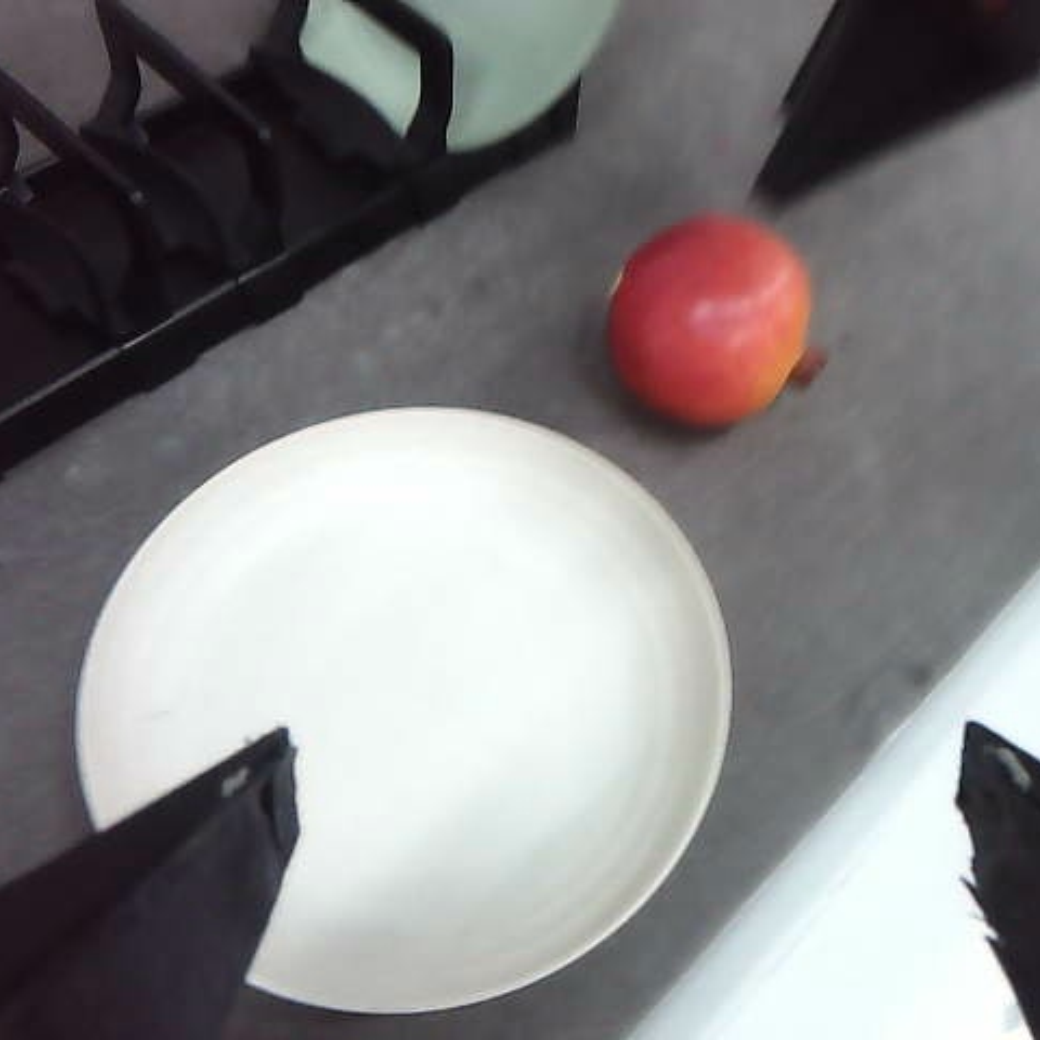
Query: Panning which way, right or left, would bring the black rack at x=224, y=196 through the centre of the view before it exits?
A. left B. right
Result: A
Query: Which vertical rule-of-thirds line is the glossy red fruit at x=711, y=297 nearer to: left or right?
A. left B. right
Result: B
